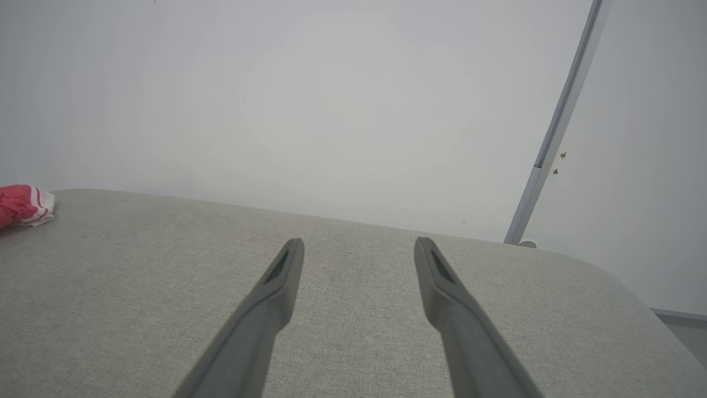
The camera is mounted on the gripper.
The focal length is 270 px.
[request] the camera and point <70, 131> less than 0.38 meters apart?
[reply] No.
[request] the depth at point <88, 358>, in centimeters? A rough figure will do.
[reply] 22 centimeters.
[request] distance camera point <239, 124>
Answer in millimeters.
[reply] 585 millimeters.
